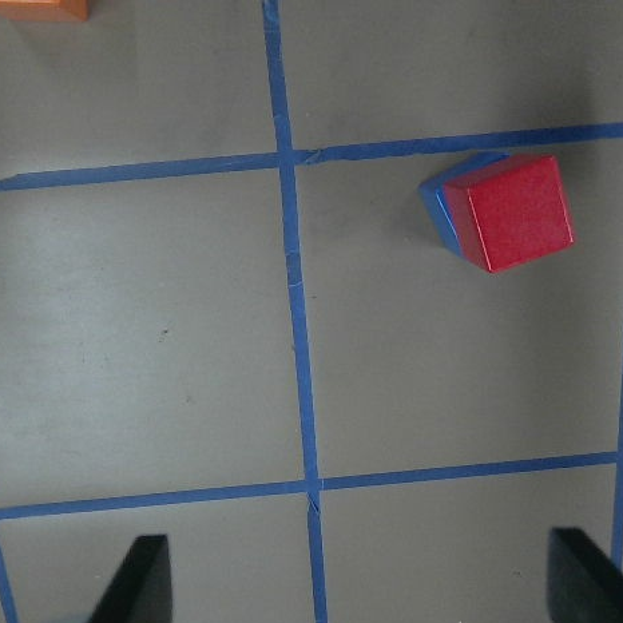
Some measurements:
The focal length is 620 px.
Question: What's the horizontal offset of the blue block located at x=432, y=187 from the tool tip in this view? Report lengths in centimetres.
Answer: 6.3 right

Question: Lateral shift needed to align the end effector with the red block located at x=510, y=203? Report lengths in centimetres.
Answer: 9.0 right

Question: How much further along its pointing direction must the tool tip go to reach the level of the blue block located at x=432, y=187? Report lengths in centimetres.
Answer: 23.6

Question: in gripper frame, up/down to the blue block located at x=432, y=187? Report lengths in centimetres.
Answer: 11.4 up

Question: Which vertical adjustment, up or down in the camera picture, aims the jaws straight at the red block located at x=510, y=203?
Answer: up

